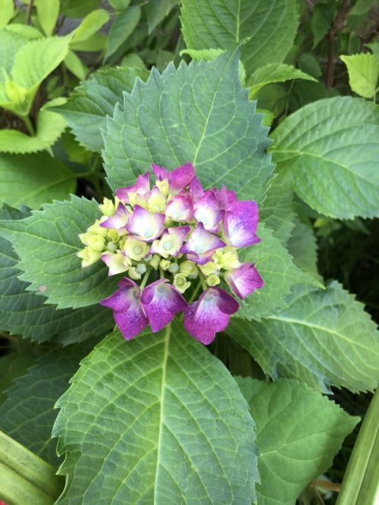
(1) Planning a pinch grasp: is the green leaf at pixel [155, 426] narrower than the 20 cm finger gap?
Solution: Yes.
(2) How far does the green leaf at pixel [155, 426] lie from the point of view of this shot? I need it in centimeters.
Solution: 42.5 cm.
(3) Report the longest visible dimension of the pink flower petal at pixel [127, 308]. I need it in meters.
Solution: 0.032 m.
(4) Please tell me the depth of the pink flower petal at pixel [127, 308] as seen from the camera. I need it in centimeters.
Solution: 41.1 cm.
